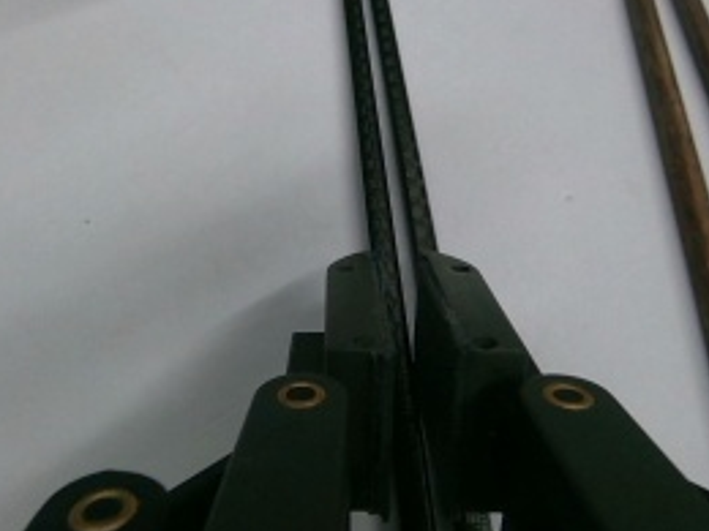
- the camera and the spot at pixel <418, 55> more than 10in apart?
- nope
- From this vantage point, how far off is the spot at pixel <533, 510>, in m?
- about 0.065m
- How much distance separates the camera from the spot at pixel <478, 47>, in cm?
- about 15.5cm
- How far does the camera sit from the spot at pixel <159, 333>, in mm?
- about 112mm
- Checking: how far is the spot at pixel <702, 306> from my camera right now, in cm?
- about 12.9cm
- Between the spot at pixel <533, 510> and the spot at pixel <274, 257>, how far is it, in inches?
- about 2.9in
